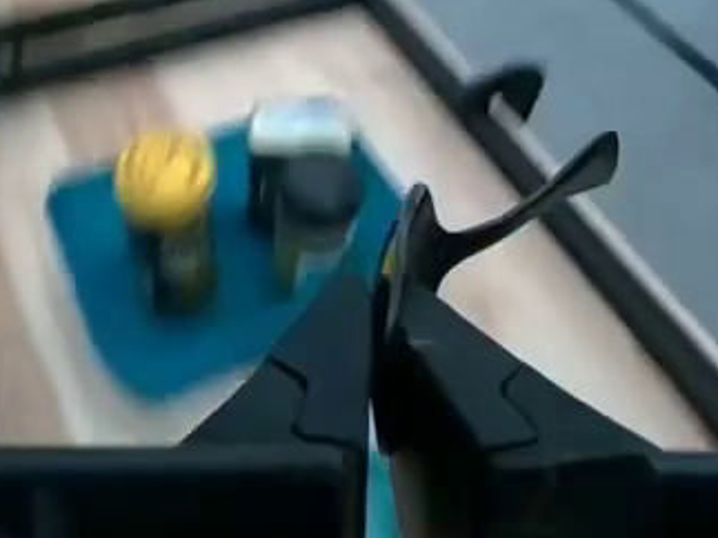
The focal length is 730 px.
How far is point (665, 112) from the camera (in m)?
1.852
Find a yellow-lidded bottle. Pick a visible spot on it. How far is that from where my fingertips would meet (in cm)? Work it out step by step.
Where the fingertips would meet: pixel (376, 302), depth ≈ 10.9 cm
Yellow-lidded bottle: pixel (165, 167), depth ≈ 35.3 cm
Forward = object depth - fingertip depth = 35.3 - 10.9 = 24.4 cm
Right of the fingertips ≈ -7.9 cm
Down from the fingertips ≈ -2.4 cm
Total distance = sqrt(forward^2 + right^2 + down^2) = sqrt(24.4^2 + (-7.9)^2 + (-2.4)^2) = 25.8 cm
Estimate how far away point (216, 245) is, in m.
0.452
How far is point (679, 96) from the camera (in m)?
1.893
